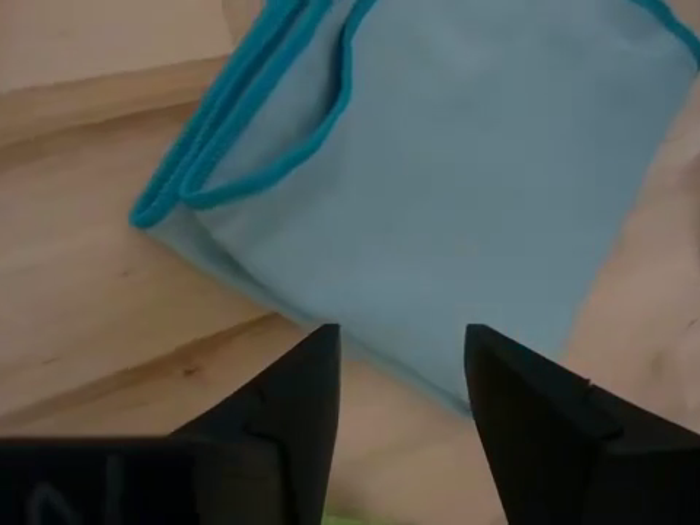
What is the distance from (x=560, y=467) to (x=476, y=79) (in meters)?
0.179

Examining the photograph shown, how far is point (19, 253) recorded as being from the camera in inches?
5.79

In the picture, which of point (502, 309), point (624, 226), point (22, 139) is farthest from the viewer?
point (624, 226)

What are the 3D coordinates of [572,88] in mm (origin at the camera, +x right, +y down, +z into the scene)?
(107, -84, 224)

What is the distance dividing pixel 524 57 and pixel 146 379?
206mm

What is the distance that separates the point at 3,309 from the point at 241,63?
11.1cm

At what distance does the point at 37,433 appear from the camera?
0.150m

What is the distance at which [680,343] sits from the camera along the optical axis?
255mm

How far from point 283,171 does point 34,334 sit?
96 mm

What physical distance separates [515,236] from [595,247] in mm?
51

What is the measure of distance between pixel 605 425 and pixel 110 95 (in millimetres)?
164

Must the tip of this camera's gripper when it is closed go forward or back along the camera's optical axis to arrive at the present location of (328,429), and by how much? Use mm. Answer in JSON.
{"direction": "back", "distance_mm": 20}

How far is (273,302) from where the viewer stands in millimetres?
175

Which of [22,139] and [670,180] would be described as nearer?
[22,139]

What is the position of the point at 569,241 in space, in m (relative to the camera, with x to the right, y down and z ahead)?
(0.106, -0.010, 0.225)

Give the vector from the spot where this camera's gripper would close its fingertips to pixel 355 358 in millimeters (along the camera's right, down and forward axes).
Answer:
(-12, 18, 78)

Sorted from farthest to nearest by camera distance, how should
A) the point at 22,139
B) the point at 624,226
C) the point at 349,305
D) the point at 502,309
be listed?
the point at 624,226
the point at 502,309
the point at 349,305
the point at 22,139

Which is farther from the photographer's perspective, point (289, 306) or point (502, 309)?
point (502, 309)

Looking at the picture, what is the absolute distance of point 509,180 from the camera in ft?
0.694

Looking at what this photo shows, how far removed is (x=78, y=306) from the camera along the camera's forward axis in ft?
0.502

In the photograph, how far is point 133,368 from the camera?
159mm

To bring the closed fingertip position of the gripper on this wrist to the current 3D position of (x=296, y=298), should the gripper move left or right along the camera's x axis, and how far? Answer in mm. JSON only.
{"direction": "left", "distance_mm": 34}

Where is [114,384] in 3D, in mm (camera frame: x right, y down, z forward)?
(-78, 40, 157)

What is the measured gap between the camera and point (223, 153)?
16.8 centimetres

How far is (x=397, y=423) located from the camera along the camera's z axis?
19.5cm

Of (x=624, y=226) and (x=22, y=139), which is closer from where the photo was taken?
(x=22, y=139)

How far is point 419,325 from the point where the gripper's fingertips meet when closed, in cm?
8.9
